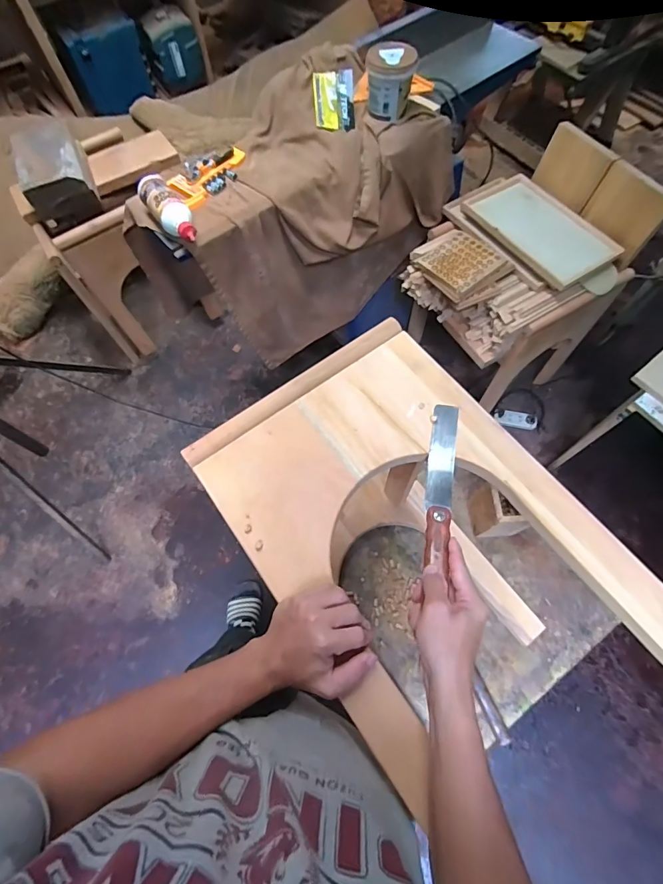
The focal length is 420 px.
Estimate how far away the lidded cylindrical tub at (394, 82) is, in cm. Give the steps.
Edge pixels: (394, 41), (378, 120)
True size: about 21.0 cm
Apparent size = sqrt((394 - 378)^2 + (120 - 41)^2) = 81 px
Depth = focal length * true size / apparent size = 420 * 21.0 / 81 = 108.9 cm
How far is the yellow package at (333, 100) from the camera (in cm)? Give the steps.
Edge pixels: (333, 70), (333, 132)
True size: about 16.1 cm
Apparent size = 132 - 70 = 62 px
Depth = focal length * true size / apparent size = 420 * 16.1 / 62 = 109.1 cm
